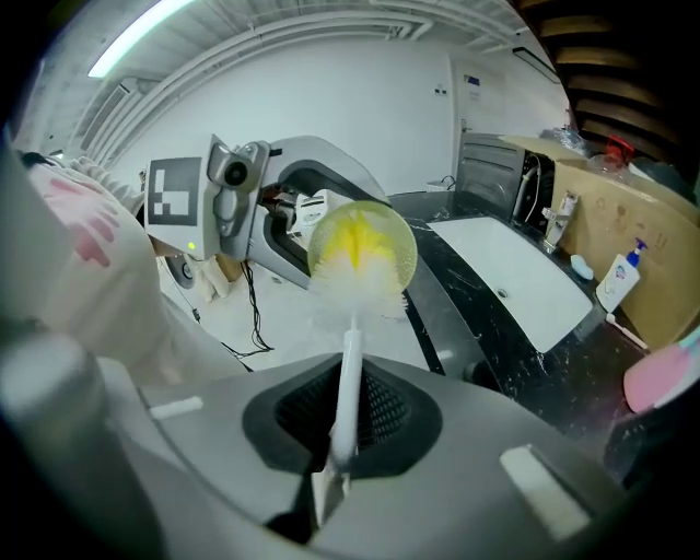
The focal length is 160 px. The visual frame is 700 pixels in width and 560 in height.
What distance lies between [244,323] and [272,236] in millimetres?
1540

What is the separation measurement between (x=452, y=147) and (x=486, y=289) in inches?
100.31

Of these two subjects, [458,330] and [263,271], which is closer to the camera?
[458,330]

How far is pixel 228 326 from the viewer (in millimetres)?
1286

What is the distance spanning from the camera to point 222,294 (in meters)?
1.567

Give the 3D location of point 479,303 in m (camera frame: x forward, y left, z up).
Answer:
(0.225, -0.208, -0.047)

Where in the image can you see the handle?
(348,382)

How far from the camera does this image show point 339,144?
66.12 inches

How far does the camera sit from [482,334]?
0.188 metres

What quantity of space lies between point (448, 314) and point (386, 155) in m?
2.203

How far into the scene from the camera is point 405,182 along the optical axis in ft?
6.532

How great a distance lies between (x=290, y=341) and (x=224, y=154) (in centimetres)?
126.0

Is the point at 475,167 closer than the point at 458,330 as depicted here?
No

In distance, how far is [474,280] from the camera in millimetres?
261

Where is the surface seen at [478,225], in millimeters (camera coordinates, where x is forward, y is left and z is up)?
(469, -437, 166)

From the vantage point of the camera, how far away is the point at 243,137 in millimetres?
1466

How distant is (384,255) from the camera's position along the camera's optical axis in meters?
0.111

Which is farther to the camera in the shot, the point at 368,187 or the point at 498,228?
the point at 498,228
